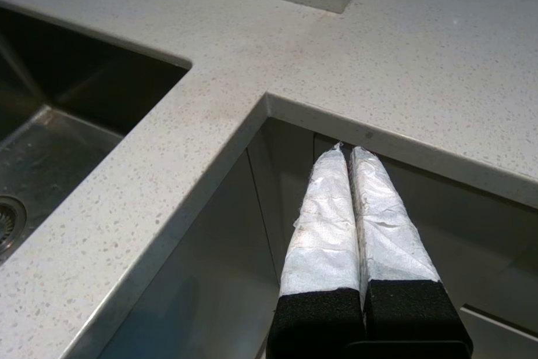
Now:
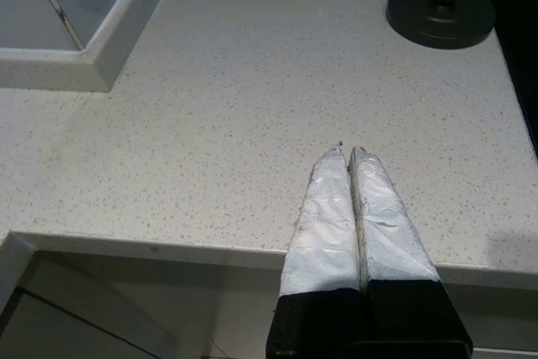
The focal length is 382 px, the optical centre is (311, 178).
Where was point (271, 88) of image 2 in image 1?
[479, 40]
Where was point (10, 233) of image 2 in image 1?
[265, 93]
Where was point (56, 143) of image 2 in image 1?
[299, 41]
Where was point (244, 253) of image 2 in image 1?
[446, 155]
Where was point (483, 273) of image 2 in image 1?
out of view
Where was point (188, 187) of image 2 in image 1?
[404, 96]
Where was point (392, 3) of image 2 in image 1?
out of view
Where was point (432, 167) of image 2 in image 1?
out of view
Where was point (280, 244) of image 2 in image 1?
[479, 155]
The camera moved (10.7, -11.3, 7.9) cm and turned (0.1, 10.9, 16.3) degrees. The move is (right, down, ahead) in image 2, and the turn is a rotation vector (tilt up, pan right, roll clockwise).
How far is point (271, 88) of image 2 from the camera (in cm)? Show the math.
In image 1: (479, 40)
Lens distortion: small
With the camera's turn undone = (479, 40) rotated by (-0.1, -10.9, -16.3) degrees = (357, 18)
Parallax in x = 357 - 271 = 86 px
Pixels from centre = 357 - 311 = 46 px
Depth = (focal length × move right - pixels from centre × move ahead) / parallax = (382 × 10.7 - 46 × 7.9) / 86 = (4087.4 - 363.4) / 86 = 3724 / 86 = 43.3 cm
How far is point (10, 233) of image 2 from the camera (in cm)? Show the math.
In image 1: (265, 93)
Lens distortion: small
With the camera's turn undone = (265, 93) rotated by (-0.1, -10.9, -16.3) degrees = (166, 117)
Parallax in x = 166 - 10 = 156 px
Pixels from centre = 166 - 311 = -145 px
Depth = (focal length × move right - pixels from centre × move ahead) / parallax = (382 × 10.7 - (-145) × 7.9) / 156 = (4087.4 - (-1145.5)) / 156 = 5232.9 / 156 = 33.5 cm
